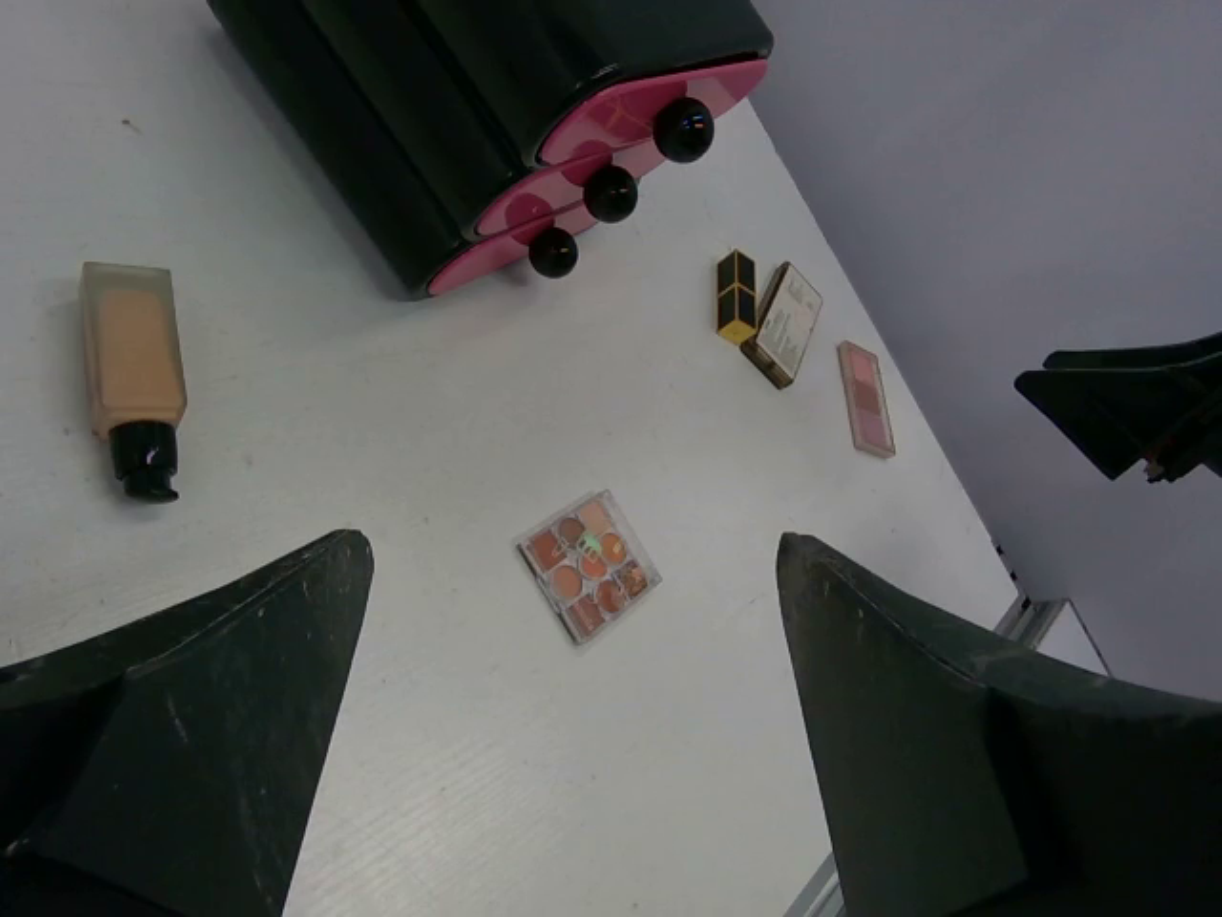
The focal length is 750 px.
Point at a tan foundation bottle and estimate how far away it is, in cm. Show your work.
Location: (136, 363)
Edges: (123, 266), (148, 502)
Size in the image = sqrt((148 - 123)^2 + (502 - 266)^2) = 237 px
Actual size ≈ 10.0 cm
Distance = focal length * actual size / size in the image = 750 * 10.0 / 237 = 31.6 cm
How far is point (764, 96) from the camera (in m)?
0.811
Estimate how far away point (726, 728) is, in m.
0.452
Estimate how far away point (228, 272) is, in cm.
36.7
